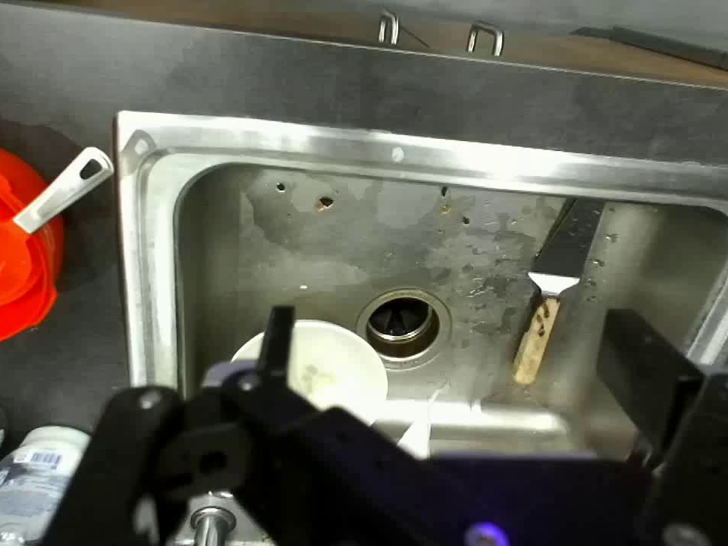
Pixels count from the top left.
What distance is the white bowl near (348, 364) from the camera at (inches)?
Roughly 24.1 inches.
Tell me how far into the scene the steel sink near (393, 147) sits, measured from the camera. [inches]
Somewhere near 16.1 inches.
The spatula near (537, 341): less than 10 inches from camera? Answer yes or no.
no
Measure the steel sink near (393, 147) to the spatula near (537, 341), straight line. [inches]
Around 13.8 inches, point to point.
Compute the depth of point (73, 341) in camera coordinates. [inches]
Point (73, 341) sits about 18.6 inches away.
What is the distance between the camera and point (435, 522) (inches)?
Roughly 2.8 inches.
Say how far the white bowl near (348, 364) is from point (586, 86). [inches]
14.2 inches
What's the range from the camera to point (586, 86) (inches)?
Point (586, 86) sits about 15.9 inches away.
